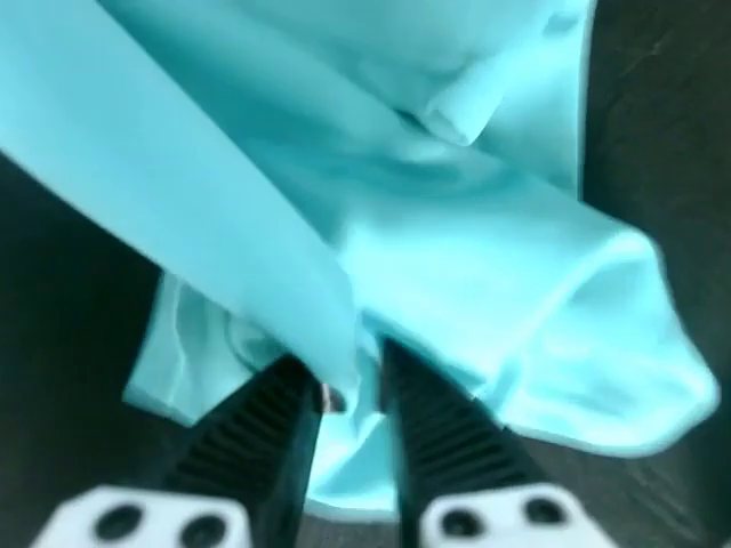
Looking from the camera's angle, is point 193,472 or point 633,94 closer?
point 193,472

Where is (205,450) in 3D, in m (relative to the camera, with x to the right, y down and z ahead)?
(-0.027, 0.032, 0.091)

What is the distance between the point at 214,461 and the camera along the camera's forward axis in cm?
8.9

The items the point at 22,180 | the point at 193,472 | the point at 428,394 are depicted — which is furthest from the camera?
the point at 22,180

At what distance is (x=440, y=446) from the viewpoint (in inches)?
3.68

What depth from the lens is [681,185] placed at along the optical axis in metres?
0.19

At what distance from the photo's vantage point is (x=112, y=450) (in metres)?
0.20

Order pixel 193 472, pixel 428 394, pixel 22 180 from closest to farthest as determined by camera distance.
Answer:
pixel 193 472 → pixel 428 394 → pixel 22 180

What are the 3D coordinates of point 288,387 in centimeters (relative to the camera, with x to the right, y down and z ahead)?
(-1.5, 2.6, 11.2)

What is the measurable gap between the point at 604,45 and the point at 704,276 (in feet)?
0.31

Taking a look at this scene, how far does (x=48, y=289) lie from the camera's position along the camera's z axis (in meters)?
0.18

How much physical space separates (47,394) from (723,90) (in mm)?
272

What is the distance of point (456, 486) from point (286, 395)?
41 millimetres

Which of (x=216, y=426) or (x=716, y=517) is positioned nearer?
(x=216, y=426)

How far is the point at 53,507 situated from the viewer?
20.0cm

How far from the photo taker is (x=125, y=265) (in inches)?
7.30

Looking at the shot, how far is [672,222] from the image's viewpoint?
19.6 centimetres

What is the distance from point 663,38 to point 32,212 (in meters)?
0.23

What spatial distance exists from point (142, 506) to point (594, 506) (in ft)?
0.65

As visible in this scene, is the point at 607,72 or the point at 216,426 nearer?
the point at 216,426

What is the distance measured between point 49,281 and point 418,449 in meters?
0.15

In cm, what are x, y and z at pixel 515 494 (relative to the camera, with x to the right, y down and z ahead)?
(2.3, 3.4, 7.8)

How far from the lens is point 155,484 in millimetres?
82
